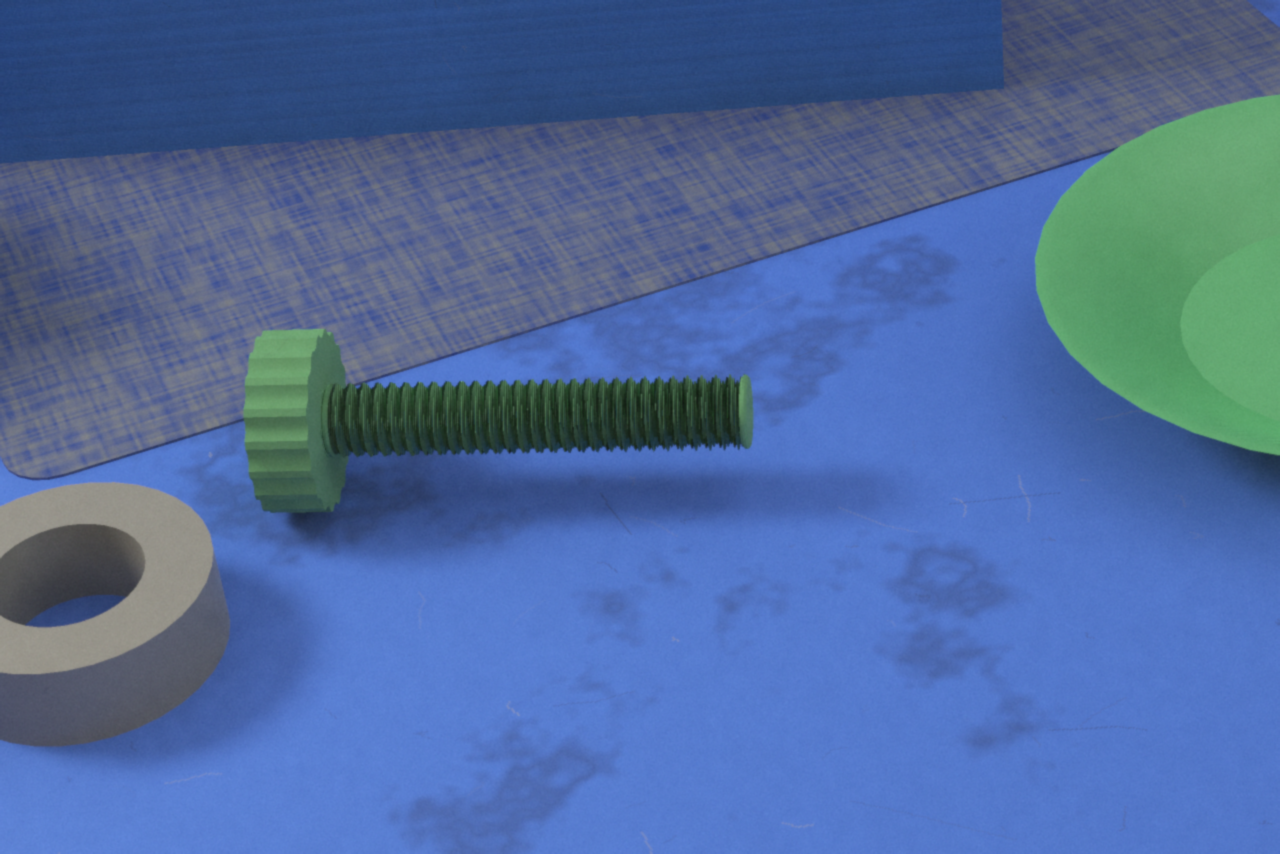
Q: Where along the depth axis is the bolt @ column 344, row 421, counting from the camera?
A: About 637 mm.
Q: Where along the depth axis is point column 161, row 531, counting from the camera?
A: About 619 mm.
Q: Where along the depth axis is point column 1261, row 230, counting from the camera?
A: About 690 mm.
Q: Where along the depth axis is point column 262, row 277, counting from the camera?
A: About 723 mm.
